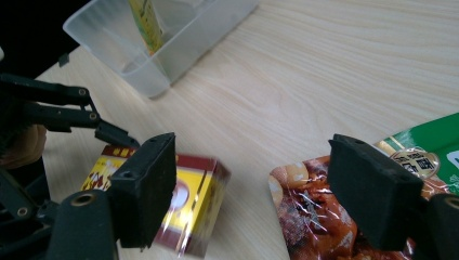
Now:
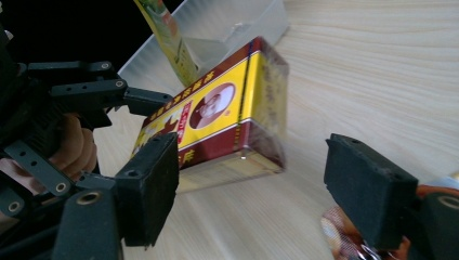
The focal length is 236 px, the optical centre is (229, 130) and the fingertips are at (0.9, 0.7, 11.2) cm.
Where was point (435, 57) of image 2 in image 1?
[376, 50]
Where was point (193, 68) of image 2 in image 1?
[157, 29]
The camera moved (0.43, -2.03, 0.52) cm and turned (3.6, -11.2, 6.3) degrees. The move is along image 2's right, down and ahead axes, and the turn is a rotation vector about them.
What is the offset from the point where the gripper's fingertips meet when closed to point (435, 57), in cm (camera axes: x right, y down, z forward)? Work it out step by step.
Match in image 1: (376, 50)
Lens distortion: small
Corrected for the turn = (376, 50) rotated by (-3.6, 11.2, -6.3) degrees = (434, 35)
Disparity in y = 35 - 57 = -22 px
Pixels from centre = 35 - 130 = -95 px
Depth = (focal length × move down - pixels from centre × move ahead) / disparity = (236 × (-2.03) - (-95) × 0.52) / (-22) = (-479.08 - (-49.4)) / (-22) = -429.68 / (-22) = 19.5 cm
Right of the camera ≈ 17.2 cm
Down from the camera ≈ -6.0 cm
Offset = (right, down, depth) - fingertips = (17.2, -6.0, 19.5) - (0.9, 0.7, 11.2) = (16.3, -6.7, 8.3) cm
Between the fingers? no
